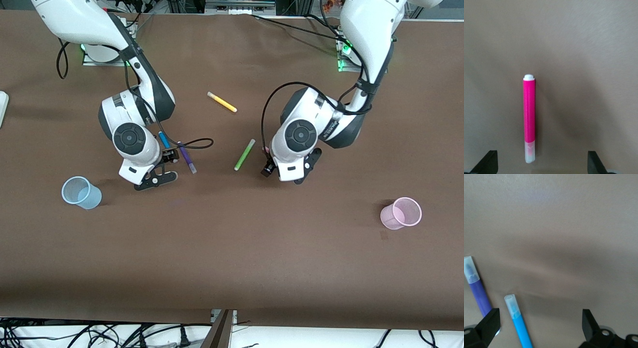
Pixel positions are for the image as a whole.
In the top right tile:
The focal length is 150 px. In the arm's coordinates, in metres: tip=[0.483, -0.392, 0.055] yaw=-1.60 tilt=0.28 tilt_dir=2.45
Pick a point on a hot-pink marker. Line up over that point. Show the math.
Hot-pink marker: at (528, 114)
Where the gripper would land: (553, 125)
Offset right in the picture ~ -0.033 m
Offset up in the picture ~ 0.021 m
Picture right, in the arm's axes = (cos(yaw), sin(yaw)) = (cos(-1.60), sin(-1.60)) = (-0.029, -1.000)
Picture up, in the arm's axes = (-sin(yaw), cos(yaw)) = (1.000, -0.029)
Move = offset right * picture right + offset up * picture up = -0.033 * (-0.029, -1.000) + 0.021 * (1.000, -0.029) = (0.022, 0.032) m
Target = tip + move = (0.483, -0.392) + (0.022, 0.032) = (0.505, -0.360) m
Length of the move = sqrt(0.022**2 + 0.032**2) = 0.039 m
Lined up before moving (within 0.02 m)? 0.039 >= 0.02, so no
